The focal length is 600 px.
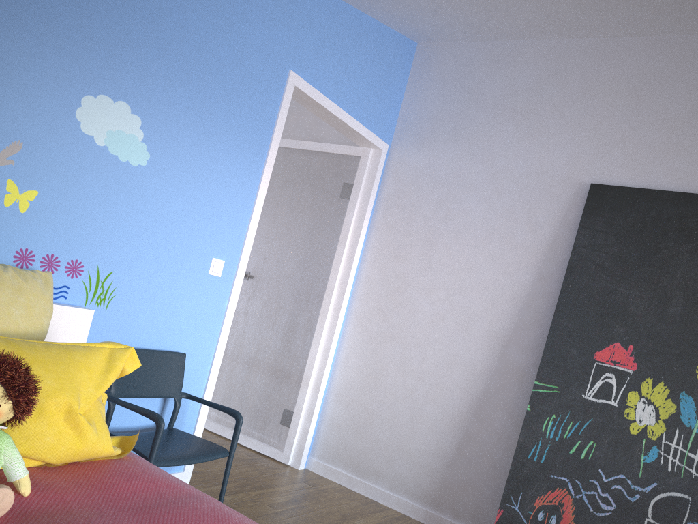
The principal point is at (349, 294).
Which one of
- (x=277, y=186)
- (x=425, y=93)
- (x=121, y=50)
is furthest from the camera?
(x=277, y=186)

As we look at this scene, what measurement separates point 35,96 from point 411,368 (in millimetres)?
2369

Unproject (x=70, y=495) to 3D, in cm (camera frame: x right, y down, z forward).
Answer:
(-66, 48, 143)

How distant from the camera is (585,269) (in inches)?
121

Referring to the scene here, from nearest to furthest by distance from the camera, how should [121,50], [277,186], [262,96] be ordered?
[121,50]
[262,96]
[277,186]

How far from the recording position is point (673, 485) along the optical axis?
2643mm

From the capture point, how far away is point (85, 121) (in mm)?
2195

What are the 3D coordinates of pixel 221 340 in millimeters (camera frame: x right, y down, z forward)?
(-628, 221, 2980)

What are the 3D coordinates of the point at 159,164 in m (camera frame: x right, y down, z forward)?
(-0.78, -0.54, 2.49)

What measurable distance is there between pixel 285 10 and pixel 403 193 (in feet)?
4.33

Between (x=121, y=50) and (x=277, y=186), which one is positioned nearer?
(x=121, y=50)

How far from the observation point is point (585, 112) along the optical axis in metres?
3.26

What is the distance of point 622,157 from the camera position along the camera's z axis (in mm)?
3125

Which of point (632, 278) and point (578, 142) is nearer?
point (632, 278)

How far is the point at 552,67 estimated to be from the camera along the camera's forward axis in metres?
3.40

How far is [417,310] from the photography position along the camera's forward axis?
361 cm

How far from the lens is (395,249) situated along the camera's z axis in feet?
12.3

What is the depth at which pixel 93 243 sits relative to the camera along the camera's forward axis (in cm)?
232

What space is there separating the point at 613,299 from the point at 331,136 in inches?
85.2

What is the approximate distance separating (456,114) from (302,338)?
1687 millimetres

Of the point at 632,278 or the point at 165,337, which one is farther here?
the point at 632,278

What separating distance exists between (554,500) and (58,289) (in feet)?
7.77

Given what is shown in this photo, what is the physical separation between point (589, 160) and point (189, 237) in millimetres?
2109
